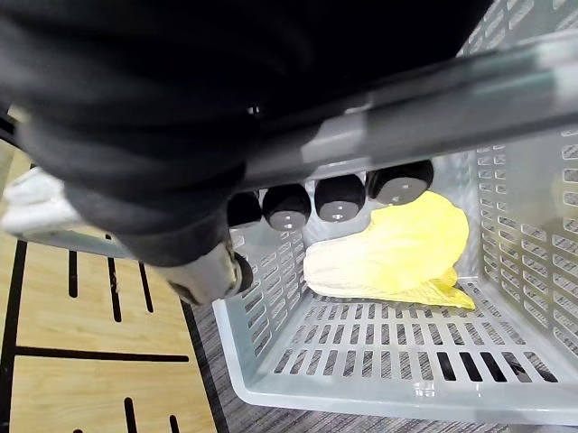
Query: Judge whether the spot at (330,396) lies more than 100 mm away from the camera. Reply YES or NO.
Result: YES
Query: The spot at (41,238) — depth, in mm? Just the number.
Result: 106
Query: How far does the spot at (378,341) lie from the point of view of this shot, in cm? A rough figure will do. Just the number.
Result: 26
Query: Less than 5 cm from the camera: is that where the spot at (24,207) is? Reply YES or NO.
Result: NO
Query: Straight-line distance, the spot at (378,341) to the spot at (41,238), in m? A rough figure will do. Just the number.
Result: 0.26
